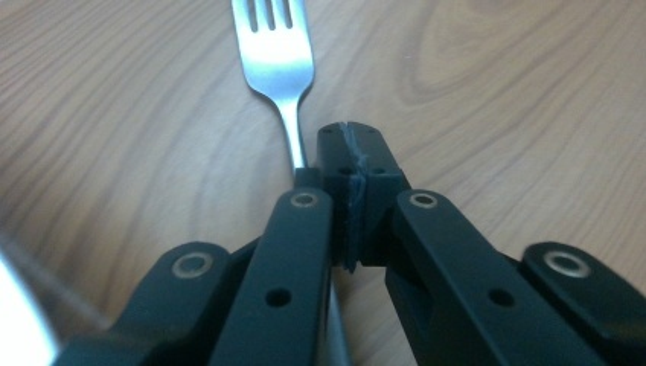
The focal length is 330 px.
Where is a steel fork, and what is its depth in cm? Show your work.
Pixel: (276, 46)
Endpoints: (251, 86), (312, 76)
Size in the image = √((312 − 251)² + (86 − 76)²) = 62 px
Real size ≈ 2.1 cm
Distance from the camera = focal length × real size ÷ size in the image = 330 × 2.1 ÷ 62 = 11.2 cm
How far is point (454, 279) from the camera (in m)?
0.057
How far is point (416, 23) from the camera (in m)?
0.120
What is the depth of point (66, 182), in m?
0.099
